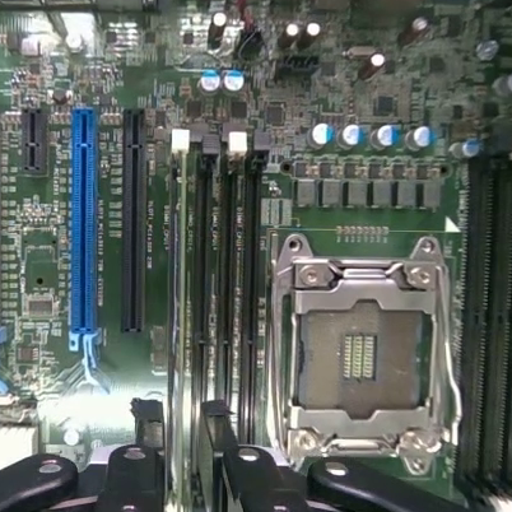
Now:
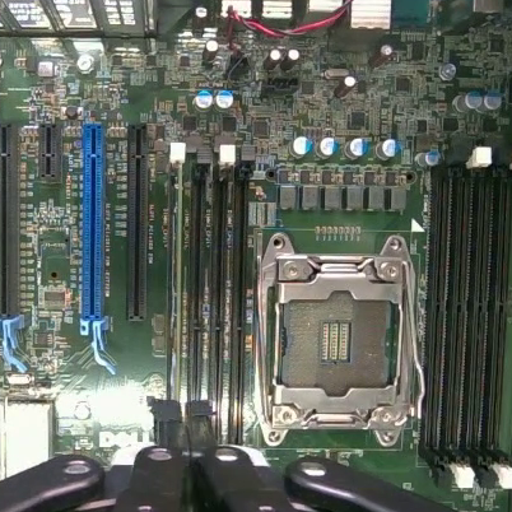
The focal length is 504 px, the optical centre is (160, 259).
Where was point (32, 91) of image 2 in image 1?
[14, 72]
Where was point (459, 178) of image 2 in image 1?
[502, 171]
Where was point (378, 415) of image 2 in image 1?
[408, 441]
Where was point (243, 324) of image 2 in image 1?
[255, 337]
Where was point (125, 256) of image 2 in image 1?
[120, 260]
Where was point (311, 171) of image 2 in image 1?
[332, 163]
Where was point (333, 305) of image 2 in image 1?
[356, 315]
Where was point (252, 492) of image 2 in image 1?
on the gripper
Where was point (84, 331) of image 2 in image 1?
[74, 346]
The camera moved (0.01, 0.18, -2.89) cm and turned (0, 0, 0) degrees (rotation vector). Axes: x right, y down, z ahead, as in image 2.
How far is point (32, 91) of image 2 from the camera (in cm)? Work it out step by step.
Same point in image 1: (14, 72)
Lens distortion: small
With the camera's turn undone = (14, 72) rotated by (0, 0, 0) degrees = (14, 72)
Parallax in y = 72 - 91 = -19 px
Pixels from centre = 72 - 259 = -187 px
Depth = (focal length × move down - pixels from centre × move ahead) / parallax = (504 × 0.18 - (-187) × (-2.89)) / (-19) = (90.72 - 540.43) / (-19) = -449.71 / (-19) = 23.7 cm
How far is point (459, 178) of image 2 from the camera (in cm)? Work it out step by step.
Same point in image 1: (502, 171)
Lens distortion: small
With the camera's turn undone = (502, 171) rotated by (0, 0, 0) degrees = (502, 171)
Parallax in x = 502 - 459 = 43 px
Pixels from centre = 502 - 160 = 342 px
Depth = (focal length × move right - pixels from centre × move ahead) / parallax = (504 × 0.01 - 342 × (-2.89)) / 43 = (5.04 - (-988.38)) / 43 = 993.42 / 43 = 23.1 cm
